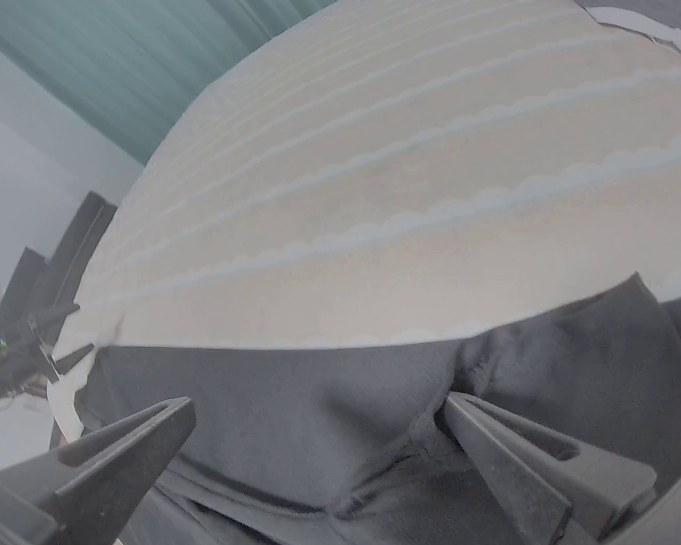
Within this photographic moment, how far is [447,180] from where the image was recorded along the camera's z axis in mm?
170

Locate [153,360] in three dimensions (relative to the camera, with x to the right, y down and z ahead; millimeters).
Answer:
(-187, 91, 226)

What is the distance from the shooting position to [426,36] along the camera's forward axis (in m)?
0.28

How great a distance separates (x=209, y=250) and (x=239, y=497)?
235 millimetres

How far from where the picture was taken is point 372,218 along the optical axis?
186 mm

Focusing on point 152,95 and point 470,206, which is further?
point 152,95

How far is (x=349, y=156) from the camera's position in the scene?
230 mm

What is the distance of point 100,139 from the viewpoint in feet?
5.05

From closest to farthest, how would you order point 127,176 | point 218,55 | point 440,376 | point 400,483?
point 400,483, point 440,376, point 218,55, point 127,176

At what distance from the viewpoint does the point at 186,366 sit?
7.83 inches

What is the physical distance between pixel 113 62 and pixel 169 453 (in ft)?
7.30

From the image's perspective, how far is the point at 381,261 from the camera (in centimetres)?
16.8

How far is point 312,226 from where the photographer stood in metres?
0.21

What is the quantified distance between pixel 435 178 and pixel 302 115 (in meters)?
0.23

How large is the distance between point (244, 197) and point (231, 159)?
0.13 meters

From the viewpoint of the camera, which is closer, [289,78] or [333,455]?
[333,455]

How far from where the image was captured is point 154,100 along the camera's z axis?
139.4 cm

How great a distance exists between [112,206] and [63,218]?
41.8 cm

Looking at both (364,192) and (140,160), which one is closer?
(364,192)

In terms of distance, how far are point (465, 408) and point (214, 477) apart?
0.16 meters

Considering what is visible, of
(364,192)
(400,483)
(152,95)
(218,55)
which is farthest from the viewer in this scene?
(152,95)

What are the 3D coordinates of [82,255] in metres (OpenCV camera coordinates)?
(-1.944, -0.117, 1.492)

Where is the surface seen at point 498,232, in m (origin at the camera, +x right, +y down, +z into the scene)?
(0.088, -0.021, 0.139)
